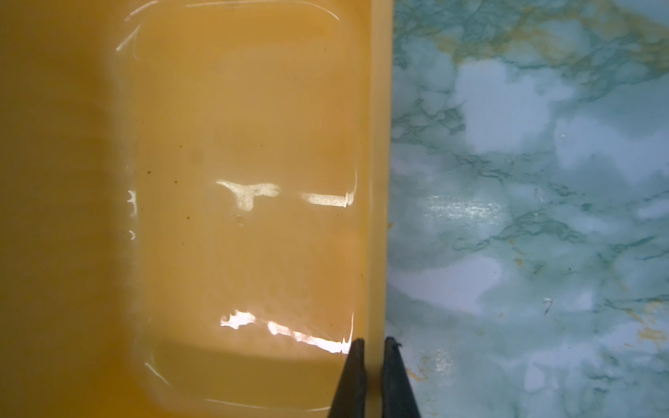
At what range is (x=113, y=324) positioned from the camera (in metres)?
0.17

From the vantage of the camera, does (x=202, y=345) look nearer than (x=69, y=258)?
No

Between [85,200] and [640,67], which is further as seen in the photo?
[85,200]

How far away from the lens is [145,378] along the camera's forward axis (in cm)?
17.6

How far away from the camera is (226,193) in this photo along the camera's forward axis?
153 mm

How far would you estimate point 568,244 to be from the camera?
0.387 ft

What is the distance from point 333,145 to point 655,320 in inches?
7.13

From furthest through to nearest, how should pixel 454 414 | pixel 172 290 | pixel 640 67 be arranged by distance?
pixel 172 290 → pixel 454 414 → pixel 640 67

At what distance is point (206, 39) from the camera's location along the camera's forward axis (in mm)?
145

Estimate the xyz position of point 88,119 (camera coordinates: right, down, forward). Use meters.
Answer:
(-0.123, -0.042, 0.150)

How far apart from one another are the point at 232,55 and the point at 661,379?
270 mm

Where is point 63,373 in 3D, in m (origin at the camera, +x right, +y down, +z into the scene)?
(-0.130, 0.075, 0.149)

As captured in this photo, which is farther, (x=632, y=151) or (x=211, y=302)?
(x=211, y=302)

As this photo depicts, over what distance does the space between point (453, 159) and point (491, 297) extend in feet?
0.23

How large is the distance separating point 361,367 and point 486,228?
91 millimetres

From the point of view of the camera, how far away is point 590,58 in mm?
106

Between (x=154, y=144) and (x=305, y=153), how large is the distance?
0.09 metres

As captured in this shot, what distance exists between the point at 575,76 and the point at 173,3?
20.1 centimetres

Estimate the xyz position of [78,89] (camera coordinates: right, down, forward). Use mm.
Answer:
(-123, -55, 146)

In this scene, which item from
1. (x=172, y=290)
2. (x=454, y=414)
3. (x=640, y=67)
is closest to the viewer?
(x=640, y=67)

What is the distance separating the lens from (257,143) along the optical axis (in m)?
0.14

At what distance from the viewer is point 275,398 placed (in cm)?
16.2

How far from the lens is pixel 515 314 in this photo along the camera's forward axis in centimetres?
12.8
